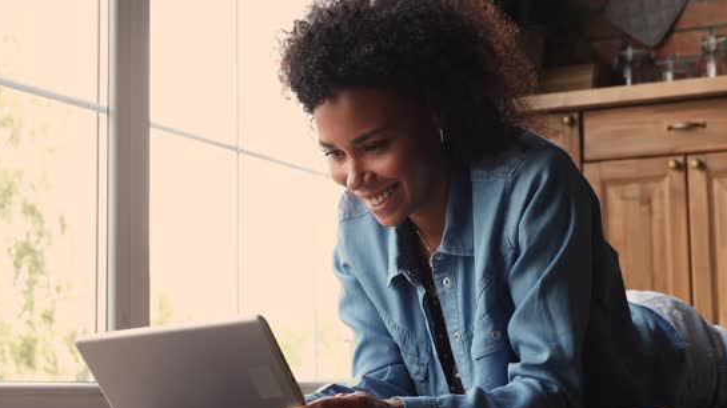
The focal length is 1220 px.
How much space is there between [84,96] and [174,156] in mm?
399

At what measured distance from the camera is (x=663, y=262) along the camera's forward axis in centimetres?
414

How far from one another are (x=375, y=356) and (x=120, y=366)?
55cm

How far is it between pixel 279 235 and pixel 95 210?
3.24ft

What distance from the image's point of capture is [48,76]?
9.36ft

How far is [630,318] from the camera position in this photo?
5.94 feet

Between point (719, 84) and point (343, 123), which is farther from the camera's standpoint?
point (719, 84)

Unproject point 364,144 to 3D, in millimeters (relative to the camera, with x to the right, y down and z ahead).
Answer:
(2, -85, 1753)

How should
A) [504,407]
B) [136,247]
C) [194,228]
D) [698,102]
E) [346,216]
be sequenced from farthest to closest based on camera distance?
[698,102], [194,228], [136,247], [346,216], [504,407]

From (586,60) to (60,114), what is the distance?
8.12 ft

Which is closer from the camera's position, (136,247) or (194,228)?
(136,247)

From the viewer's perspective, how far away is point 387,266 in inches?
75.7

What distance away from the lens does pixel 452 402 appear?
5.04ft

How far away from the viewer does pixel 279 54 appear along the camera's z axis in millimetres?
1983

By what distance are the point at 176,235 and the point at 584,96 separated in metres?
1.58

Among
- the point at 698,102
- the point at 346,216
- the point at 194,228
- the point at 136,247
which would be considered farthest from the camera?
the point at 698,102

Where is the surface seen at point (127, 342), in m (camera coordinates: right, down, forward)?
(-0.29, 0.17, 1.50)

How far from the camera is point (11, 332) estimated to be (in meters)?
2.98

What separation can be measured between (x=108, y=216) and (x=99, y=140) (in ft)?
0.59

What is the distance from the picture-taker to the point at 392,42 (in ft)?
5.78

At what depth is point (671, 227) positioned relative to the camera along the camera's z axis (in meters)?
4.14

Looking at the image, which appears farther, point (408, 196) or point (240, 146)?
point (240, 146)

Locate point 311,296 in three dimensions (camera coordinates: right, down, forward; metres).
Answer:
(-0.17, 0.30, 3.96)
